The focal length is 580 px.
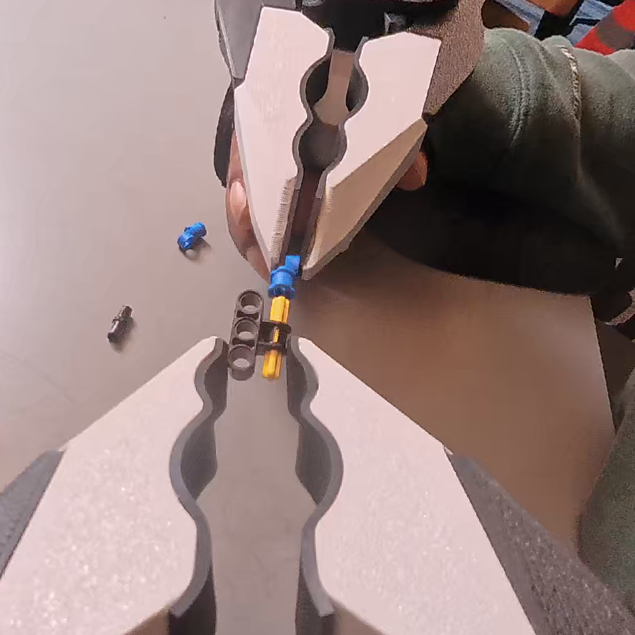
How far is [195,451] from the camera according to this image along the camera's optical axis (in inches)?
3.80

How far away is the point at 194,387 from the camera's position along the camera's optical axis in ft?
0.356

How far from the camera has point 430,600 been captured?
69 mm

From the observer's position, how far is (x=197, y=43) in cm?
38.9

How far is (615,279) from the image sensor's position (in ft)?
1.302

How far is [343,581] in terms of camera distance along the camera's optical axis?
2.77 inches

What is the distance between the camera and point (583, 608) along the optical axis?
0.070 m

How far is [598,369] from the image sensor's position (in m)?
0.337

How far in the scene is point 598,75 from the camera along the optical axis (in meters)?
0.332

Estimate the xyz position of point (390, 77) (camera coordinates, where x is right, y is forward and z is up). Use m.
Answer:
(0.021, 0.203, 0.074)
